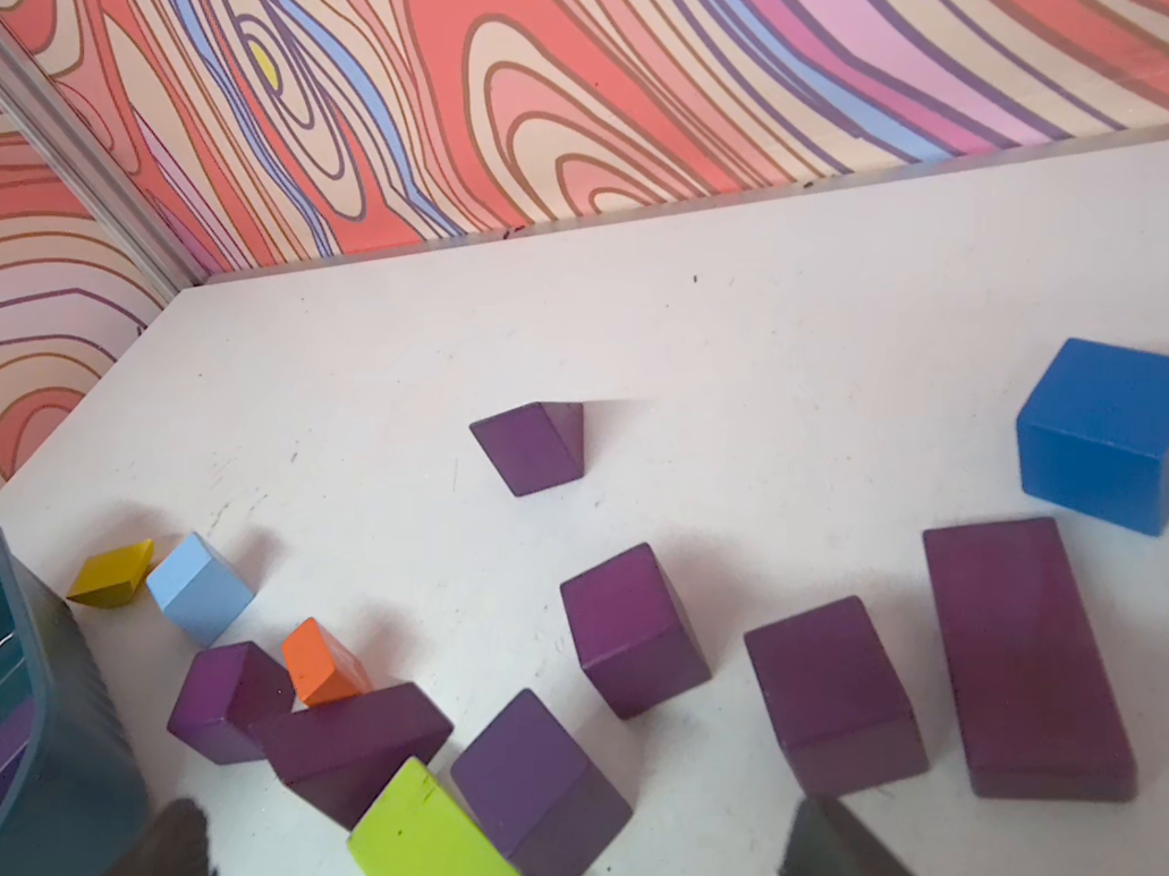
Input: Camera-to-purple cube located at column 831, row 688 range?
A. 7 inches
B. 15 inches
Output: A
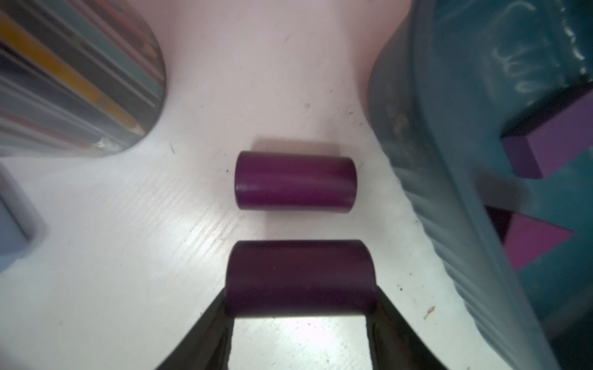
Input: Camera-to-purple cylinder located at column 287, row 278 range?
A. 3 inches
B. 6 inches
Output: A
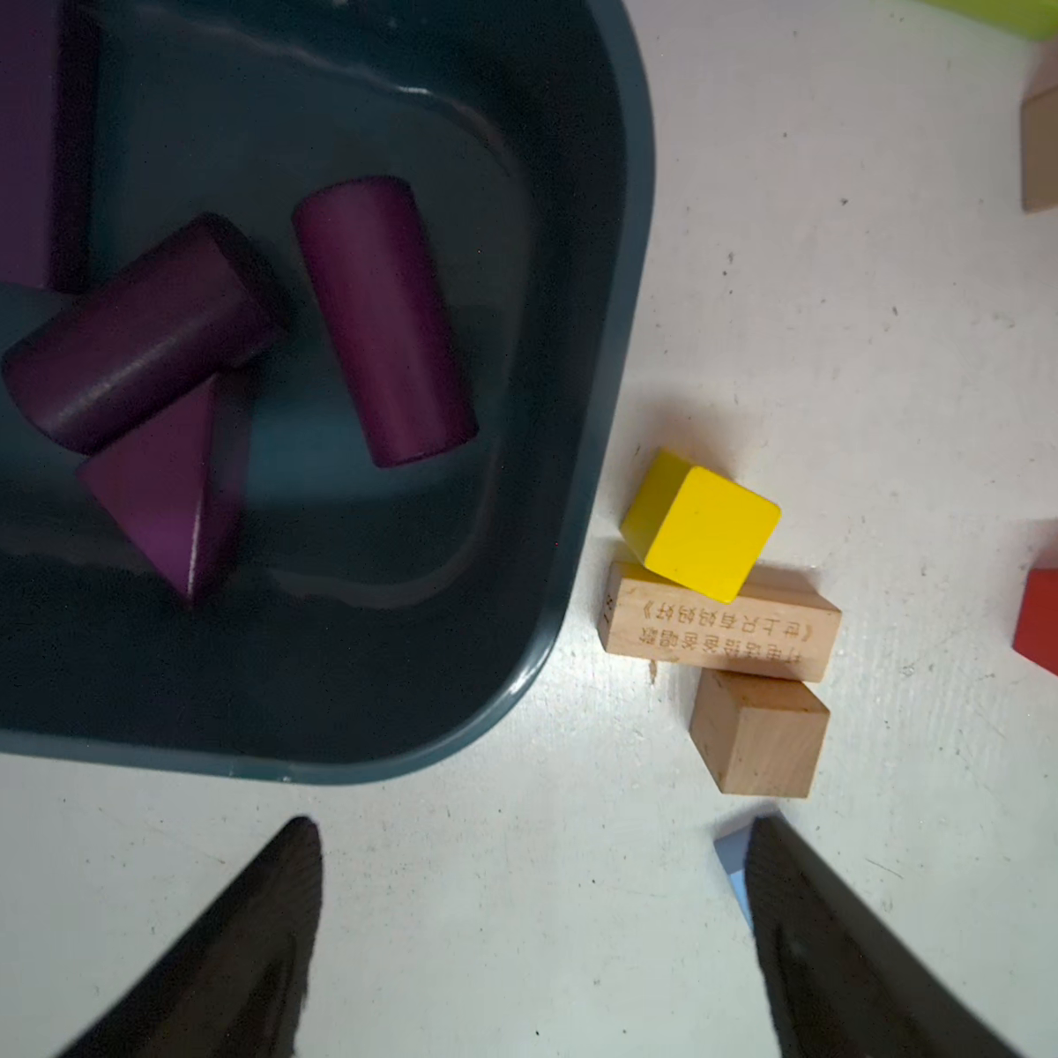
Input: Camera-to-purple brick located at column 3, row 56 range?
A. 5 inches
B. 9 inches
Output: A
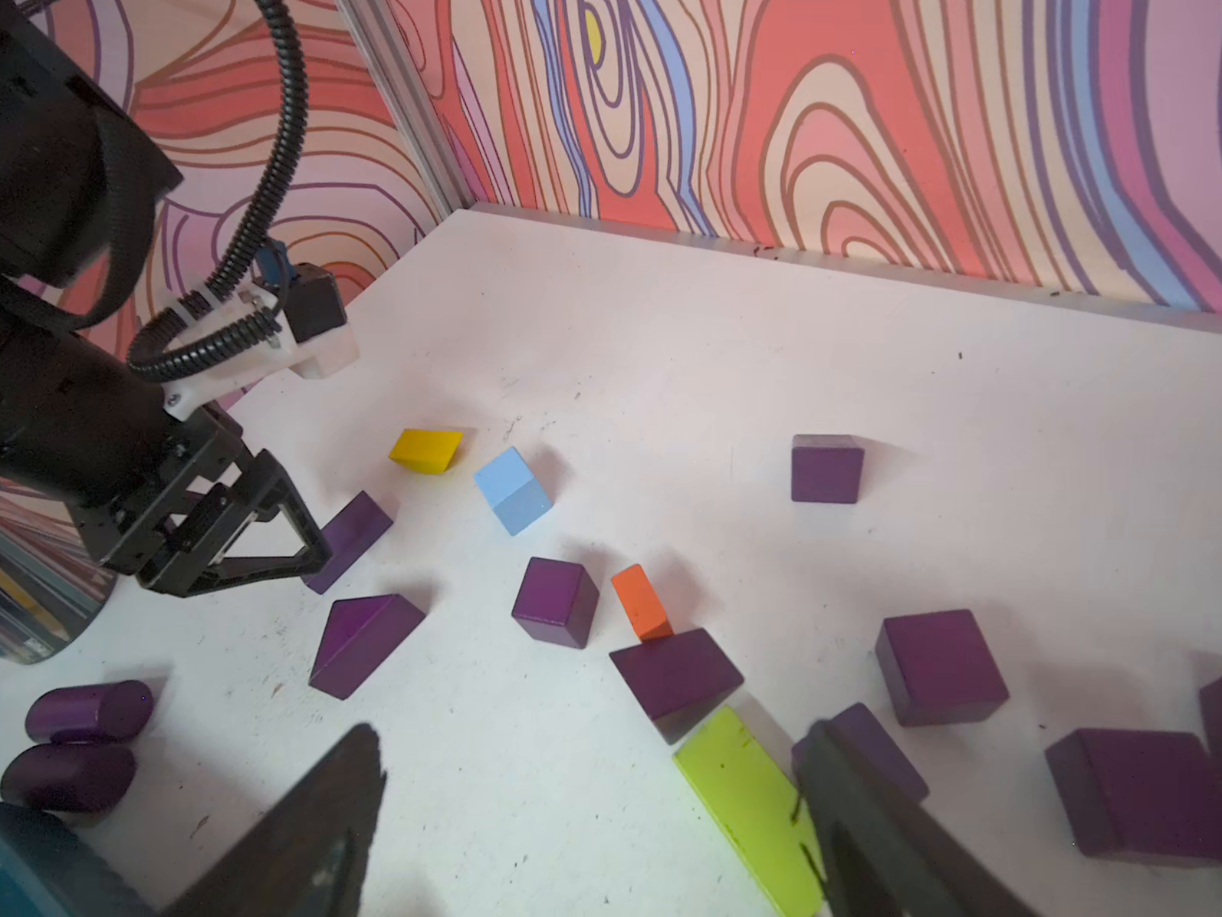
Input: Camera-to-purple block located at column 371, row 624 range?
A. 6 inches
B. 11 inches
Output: B
